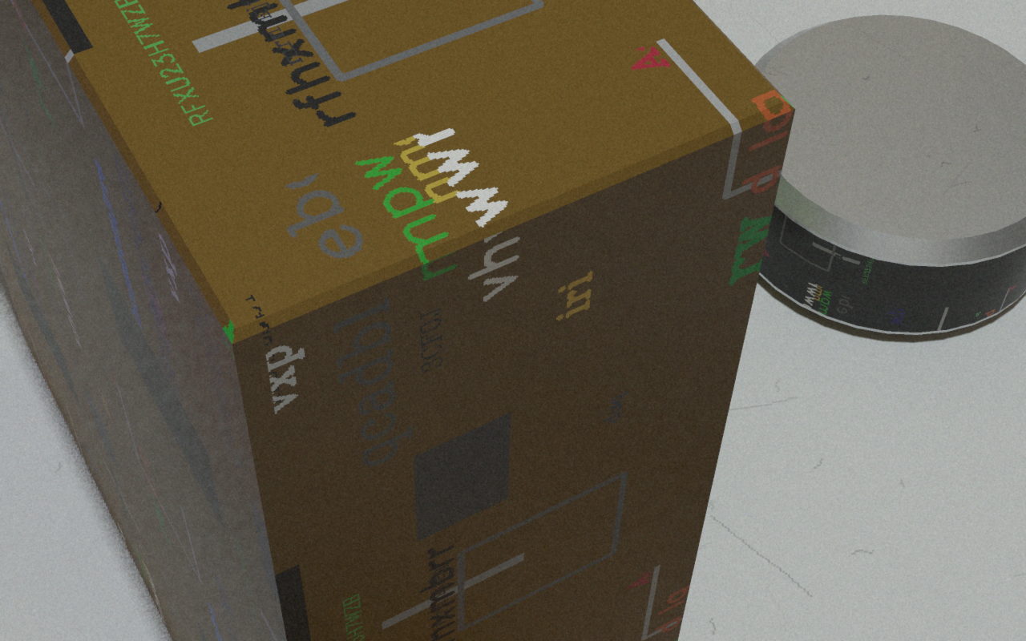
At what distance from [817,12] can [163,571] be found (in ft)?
0.889

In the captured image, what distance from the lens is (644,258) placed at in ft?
0.554

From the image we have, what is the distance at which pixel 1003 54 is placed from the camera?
42.0 cm

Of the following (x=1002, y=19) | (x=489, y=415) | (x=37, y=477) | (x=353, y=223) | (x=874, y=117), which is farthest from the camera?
(x=1002, y=19)

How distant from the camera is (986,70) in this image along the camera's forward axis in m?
0.417

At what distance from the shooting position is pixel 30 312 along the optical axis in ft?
1.147

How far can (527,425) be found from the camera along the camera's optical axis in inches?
7.14

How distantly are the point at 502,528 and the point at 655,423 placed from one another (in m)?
0.022

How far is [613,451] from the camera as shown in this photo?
0.645 ft

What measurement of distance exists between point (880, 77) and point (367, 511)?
0.896 ft

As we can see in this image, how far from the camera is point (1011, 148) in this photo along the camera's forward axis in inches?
15.74

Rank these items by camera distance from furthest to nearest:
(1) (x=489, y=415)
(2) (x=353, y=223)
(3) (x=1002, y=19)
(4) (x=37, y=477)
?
(3) (x=1002, y=19), (4) (x=37, y=477), (1) (x=489, y=415), (2) (x=353, y=223)

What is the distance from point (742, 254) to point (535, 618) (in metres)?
0.066

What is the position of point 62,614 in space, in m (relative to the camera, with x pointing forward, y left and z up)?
(0.356, 0.097, -0.064)

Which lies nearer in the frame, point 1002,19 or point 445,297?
point 445,297

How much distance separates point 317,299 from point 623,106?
0.037 m

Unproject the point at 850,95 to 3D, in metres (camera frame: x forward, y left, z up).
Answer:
(0.410, -0.084, 0.056)

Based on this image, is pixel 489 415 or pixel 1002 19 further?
pixel 1002 19

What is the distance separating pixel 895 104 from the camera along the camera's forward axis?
408mm

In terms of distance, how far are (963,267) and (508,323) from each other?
244 millimetres

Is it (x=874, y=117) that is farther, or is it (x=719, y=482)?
(x=874, y=117)

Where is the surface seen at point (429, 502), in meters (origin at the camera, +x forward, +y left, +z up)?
(0.182, 0.009, -0.020)

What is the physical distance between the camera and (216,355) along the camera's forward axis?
0.154m
